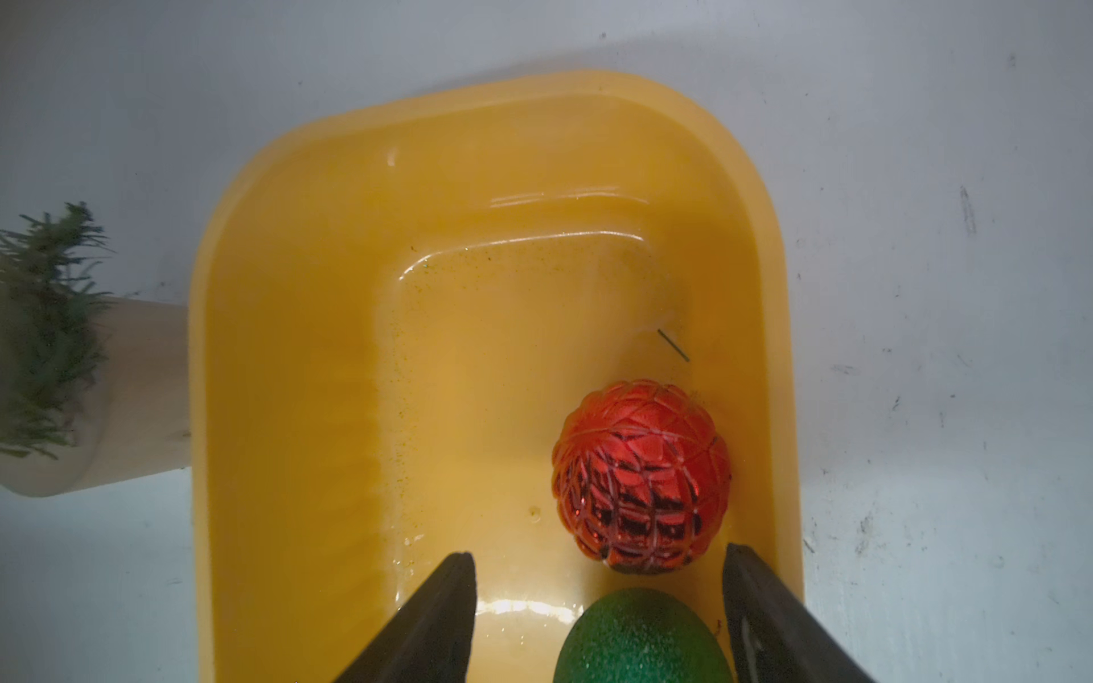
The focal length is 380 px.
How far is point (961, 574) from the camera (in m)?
0.133
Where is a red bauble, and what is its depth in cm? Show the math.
Location: (643, 475)
Endpoints: (553, 478), (730, 475)
Size in pixels = √((730 − 553)² + (478 − 475)²) = 177 px
Physical size ≈ 5.2 cm
Distance = focal length × physical size ÷ size in pixels = 380 × 5.2 ÷ 177 = 11.2 cm
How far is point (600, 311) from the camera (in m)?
0.154
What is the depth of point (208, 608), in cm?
10.7
